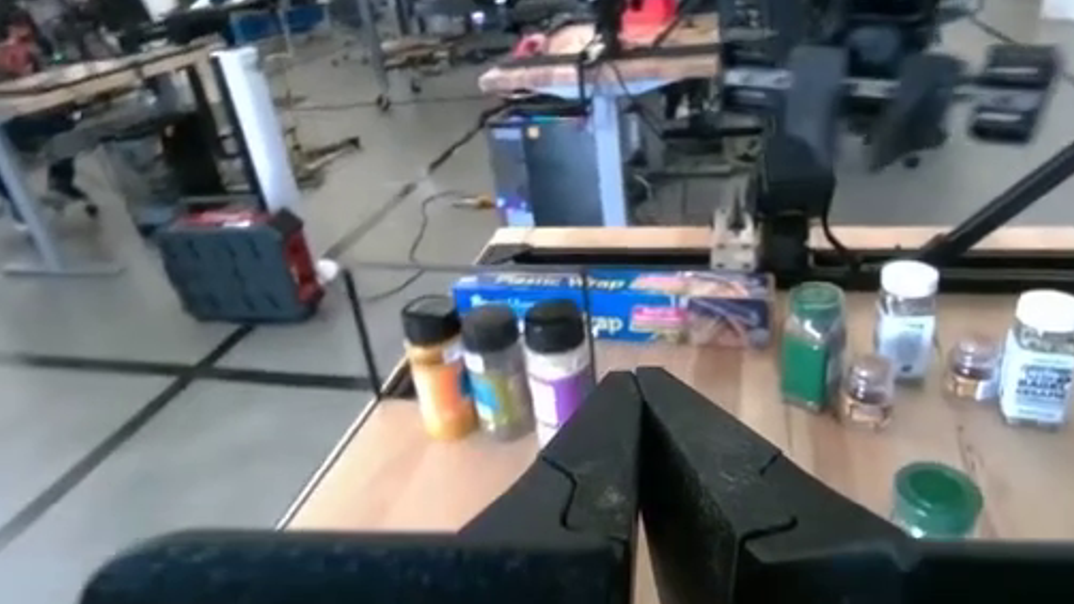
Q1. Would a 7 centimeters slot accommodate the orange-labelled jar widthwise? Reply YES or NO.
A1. YES

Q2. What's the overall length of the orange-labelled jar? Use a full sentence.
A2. In the real world, the longest dimension of the orange-labelled jar is about 11.5 centimeters.

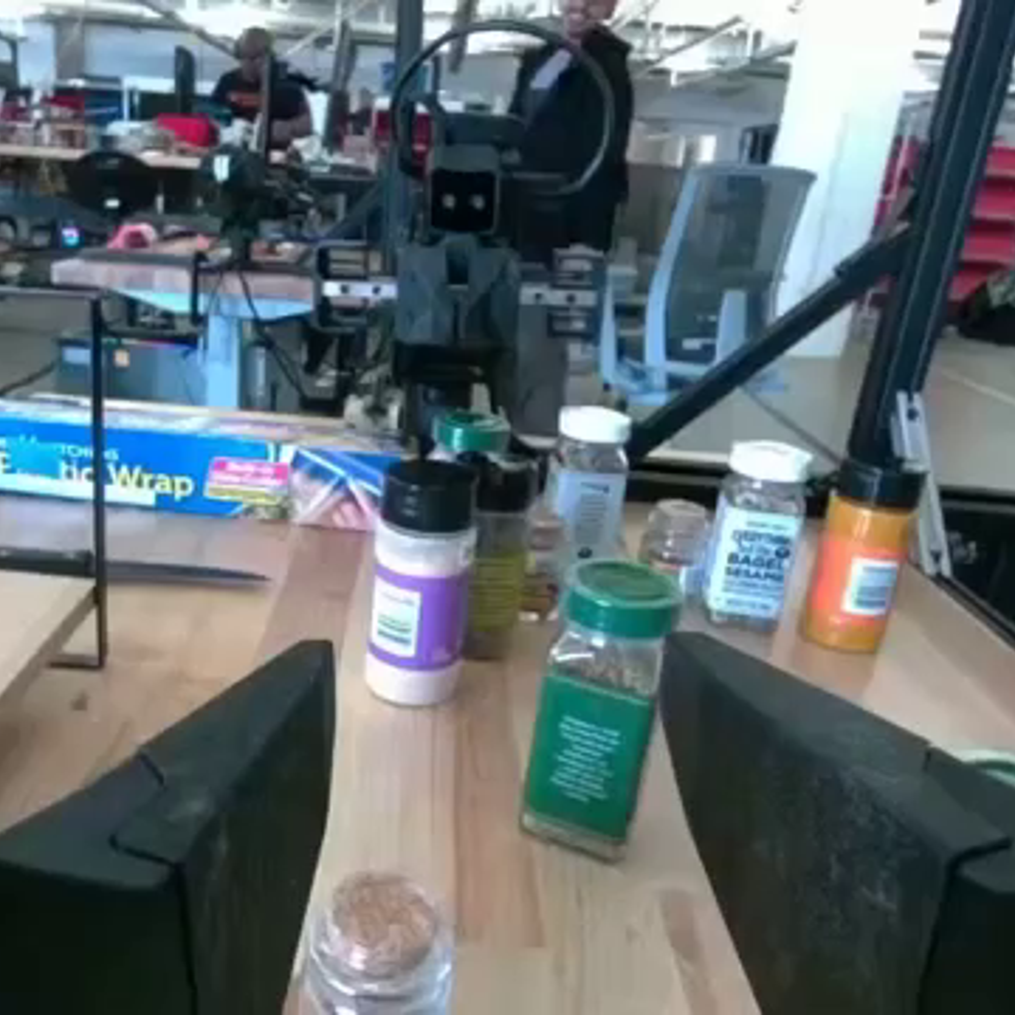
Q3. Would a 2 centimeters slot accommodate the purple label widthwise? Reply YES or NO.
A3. NO

